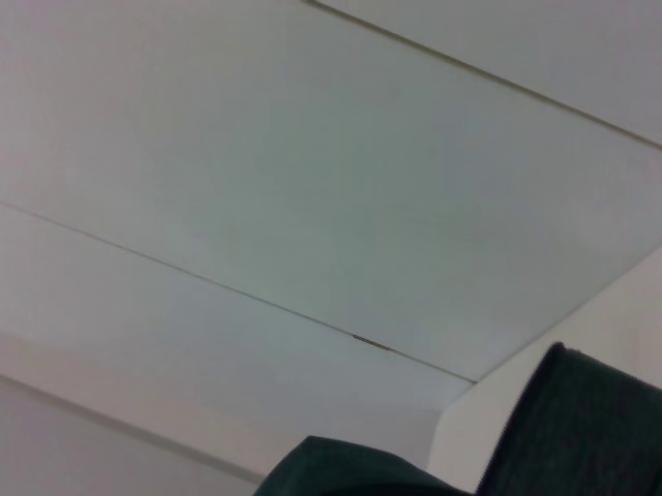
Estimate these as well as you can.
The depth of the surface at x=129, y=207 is 59.7 centimetres.
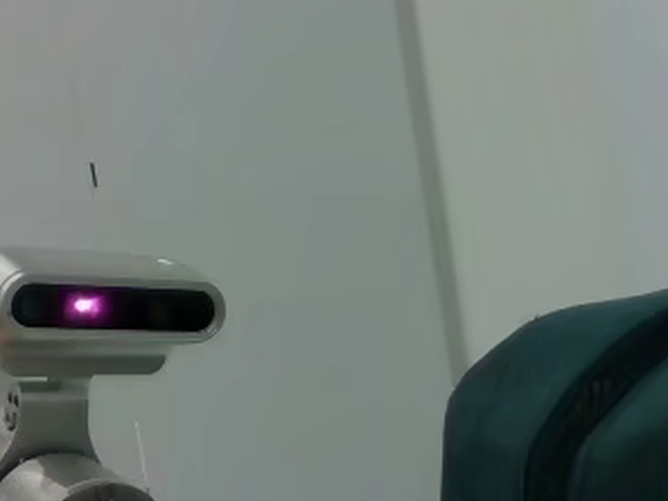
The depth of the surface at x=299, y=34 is 153.2 centimetres.
